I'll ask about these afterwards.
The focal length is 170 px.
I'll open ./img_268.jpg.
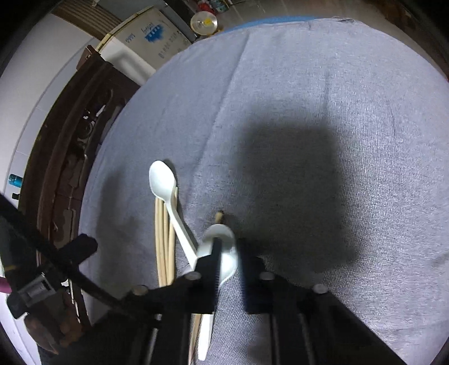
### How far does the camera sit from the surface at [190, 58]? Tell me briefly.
9.1 inches.

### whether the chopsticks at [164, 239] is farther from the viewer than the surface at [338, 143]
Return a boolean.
True

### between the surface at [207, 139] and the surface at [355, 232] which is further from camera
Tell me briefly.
The surface at [207, 139] is farther.

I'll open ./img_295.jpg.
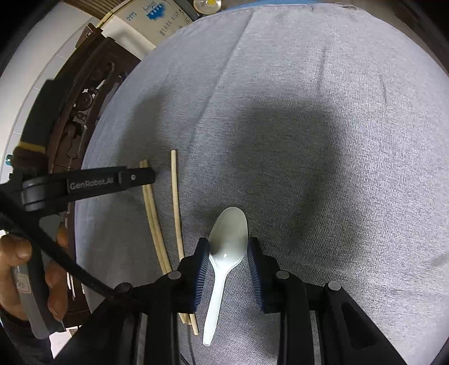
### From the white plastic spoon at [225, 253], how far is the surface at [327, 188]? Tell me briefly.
It's about 3.4 inches.

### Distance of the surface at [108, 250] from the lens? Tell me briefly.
The surface at [108, 250] sits about 8.6 inches away.

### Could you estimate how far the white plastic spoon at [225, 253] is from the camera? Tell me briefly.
Depth: 4.7 inches.

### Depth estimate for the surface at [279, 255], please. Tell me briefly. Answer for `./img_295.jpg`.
The camera is 4.6 inches from the surface at [279, 255].

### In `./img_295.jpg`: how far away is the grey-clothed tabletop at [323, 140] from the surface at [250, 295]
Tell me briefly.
Around 5.3 inches.

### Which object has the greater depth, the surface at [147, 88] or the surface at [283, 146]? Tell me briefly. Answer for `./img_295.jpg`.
The surface at [147, 88], I'd say.

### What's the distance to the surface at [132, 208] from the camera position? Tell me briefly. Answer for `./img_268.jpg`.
Somewhere near 7.4 inches.

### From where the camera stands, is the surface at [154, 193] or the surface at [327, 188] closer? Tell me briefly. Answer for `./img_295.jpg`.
The surface at [327, 188].

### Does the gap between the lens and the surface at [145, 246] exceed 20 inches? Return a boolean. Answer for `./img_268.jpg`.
False

